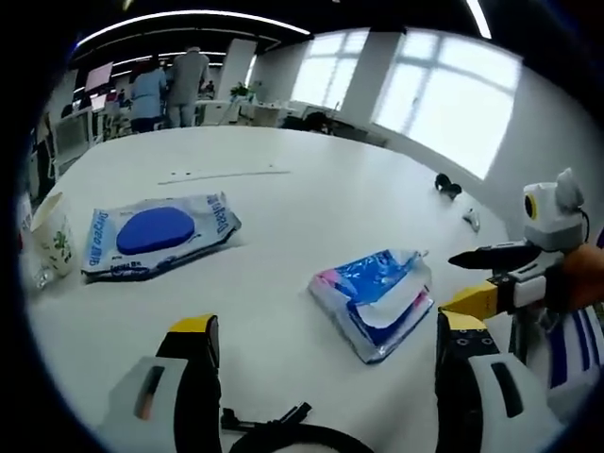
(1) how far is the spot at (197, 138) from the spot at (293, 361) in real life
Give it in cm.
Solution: Roughly 70.2 cm in a straight line.
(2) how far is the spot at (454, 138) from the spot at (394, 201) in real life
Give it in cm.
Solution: Roughly 203.4 cm in a straight line.
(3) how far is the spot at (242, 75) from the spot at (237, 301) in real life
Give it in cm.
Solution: Roughly 590.1 cm in a straight line.
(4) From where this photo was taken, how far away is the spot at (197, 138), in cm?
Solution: 53.0 cm, roughly.
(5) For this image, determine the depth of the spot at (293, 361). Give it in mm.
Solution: That's 137 mm.
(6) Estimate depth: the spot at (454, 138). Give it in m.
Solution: The camera is 1.701 m from the spot at (454, 138).
